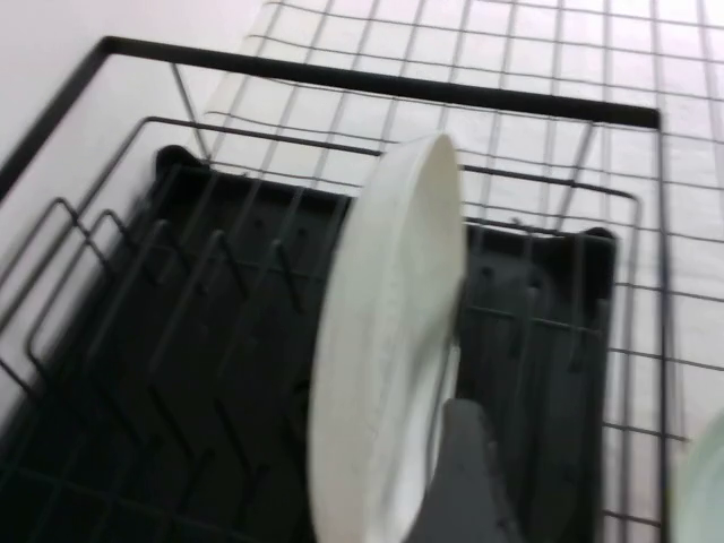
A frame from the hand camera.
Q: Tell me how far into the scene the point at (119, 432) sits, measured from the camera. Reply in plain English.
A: Looks like 383 mm.
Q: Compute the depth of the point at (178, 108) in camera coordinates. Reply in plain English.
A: 515 mm or so.
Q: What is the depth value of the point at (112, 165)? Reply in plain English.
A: Roughly 441 mm from the viewpoint.
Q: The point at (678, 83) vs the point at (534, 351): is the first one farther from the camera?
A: yes
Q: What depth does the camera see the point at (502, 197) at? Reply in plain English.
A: The point at (502, 197) sits about 490 mm away.
